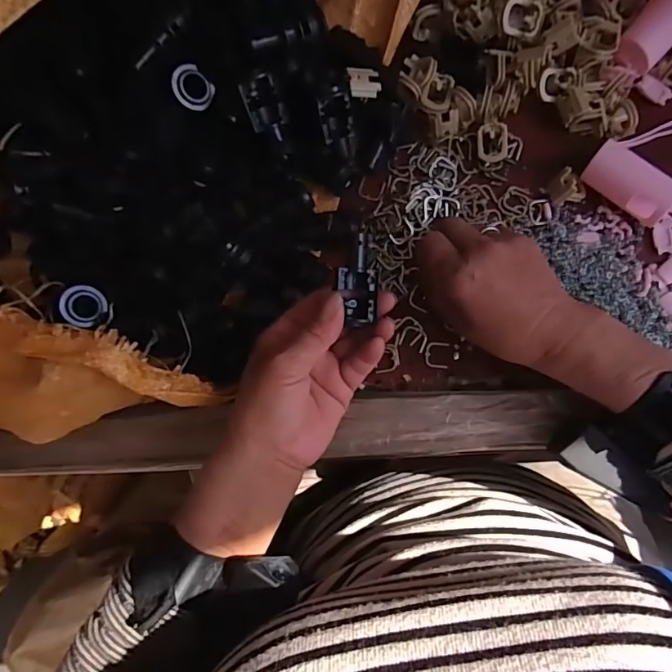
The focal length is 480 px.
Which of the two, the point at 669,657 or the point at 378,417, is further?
the point at 378,417

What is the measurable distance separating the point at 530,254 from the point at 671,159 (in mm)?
156

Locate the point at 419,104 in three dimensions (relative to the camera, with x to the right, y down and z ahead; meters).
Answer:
(0.064, -0.165, 0.346)

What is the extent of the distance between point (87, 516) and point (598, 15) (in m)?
1.025

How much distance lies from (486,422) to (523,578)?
0.138m

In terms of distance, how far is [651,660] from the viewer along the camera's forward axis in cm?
13.8

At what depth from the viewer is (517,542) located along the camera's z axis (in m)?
0.238

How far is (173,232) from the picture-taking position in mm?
330

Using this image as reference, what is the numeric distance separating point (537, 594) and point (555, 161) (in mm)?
293

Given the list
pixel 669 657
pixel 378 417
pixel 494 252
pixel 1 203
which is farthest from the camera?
pixel 1 203

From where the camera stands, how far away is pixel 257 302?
34.8cm

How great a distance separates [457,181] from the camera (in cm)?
35.0

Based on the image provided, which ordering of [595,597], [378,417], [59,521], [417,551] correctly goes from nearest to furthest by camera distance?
[595,597]
[417,551]
[378,417]
[59,521]

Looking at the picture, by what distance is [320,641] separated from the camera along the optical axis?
17.4cm

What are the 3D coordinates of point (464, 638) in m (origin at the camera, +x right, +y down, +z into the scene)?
(0.047, 0.108, 0.161)

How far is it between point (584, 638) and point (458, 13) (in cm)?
37.8

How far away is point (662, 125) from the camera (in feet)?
1.067

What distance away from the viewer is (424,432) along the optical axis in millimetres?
320

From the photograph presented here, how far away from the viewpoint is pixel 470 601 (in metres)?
0.173

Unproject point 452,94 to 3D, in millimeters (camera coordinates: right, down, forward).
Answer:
(87, -171, 342)

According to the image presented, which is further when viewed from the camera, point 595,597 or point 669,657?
point 595,597

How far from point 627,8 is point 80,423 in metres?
0.471

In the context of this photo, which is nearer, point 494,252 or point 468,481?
point 494,252
